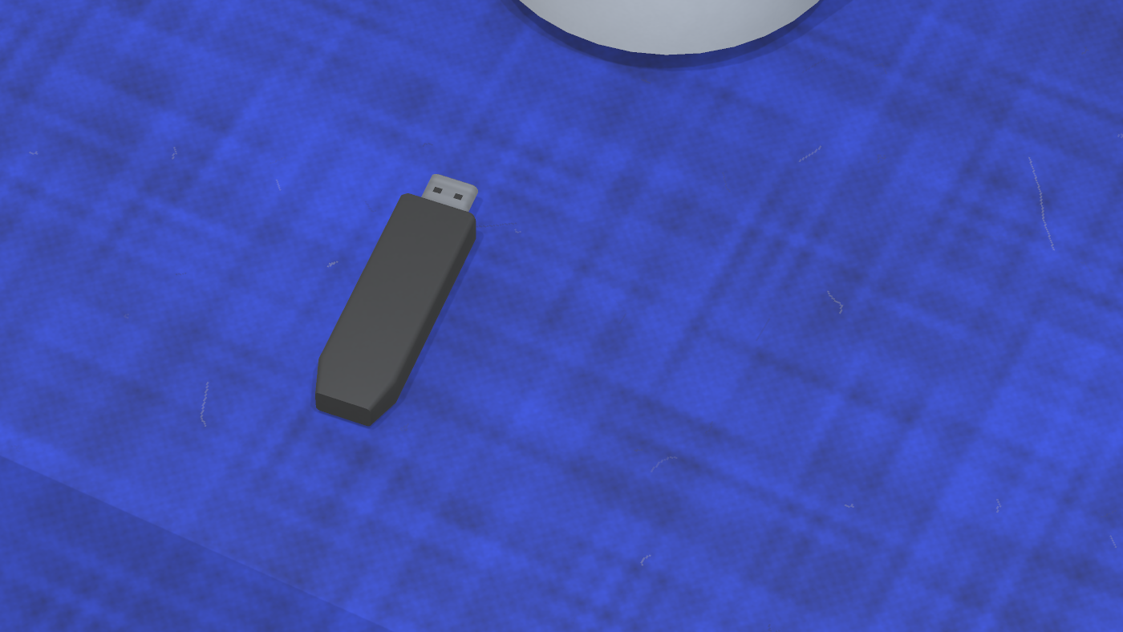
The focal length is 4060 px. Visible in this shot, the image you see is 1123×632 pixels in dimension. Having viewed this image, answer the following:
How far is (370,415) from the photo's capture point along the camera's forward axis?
2.119 ft

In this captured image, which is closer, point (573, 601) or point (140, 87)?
point (573, 601)

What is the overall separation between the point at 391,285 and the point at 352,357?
0.015 metres

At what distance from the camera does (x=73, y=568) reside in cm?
63.4

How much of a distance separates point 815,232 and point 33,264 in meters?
0.129

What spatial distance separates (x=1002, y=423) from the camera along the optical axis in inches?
25.64

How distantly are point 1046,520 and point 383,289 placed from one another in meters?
0.113

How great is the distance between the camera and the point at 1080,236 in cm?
67.3

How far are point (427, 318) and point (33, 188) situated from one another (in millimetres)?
73

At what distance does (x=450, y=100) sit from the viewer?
2.256 ft

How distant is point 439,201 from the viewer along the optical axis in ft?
2.197

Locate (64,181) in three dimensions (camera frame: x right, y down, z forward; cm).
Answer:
(-8.3, -2.2, 67.7)

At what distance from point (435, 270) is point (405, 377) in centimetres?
1.9

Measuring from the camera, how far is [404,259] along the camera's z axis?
66.0 cm

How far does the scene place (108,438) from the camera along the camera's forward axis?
648mm

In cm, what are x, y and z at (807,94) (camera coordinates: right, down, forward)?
(4.2, -3.8, 68.9)

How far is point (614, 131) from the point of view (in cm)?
68.4

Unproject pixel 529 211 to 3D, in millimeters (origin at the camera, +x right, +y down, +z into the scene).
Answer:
(-5, -17, 675)
